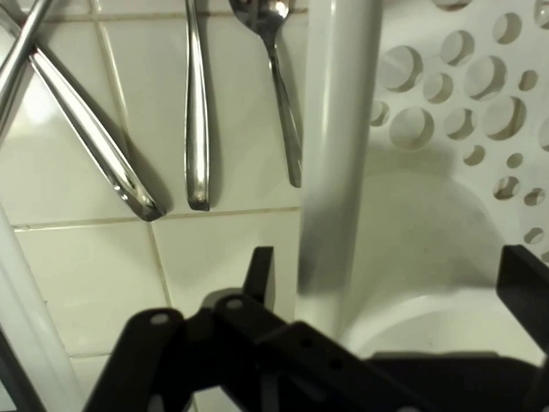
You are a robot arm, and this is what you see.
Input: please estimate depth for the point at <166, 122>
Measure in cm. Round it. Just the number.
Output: 24
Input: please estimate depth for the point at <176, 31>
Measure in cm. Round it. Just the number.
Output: 22
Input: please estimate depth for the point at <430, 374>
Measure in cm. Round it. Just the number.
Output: 9
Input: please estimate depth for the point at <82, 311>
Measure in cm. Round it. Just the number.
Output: 31
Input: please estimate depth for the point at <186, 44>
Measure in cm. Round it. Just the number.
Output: 22
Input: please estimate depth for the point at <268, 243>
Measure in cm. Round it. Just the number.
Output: 28
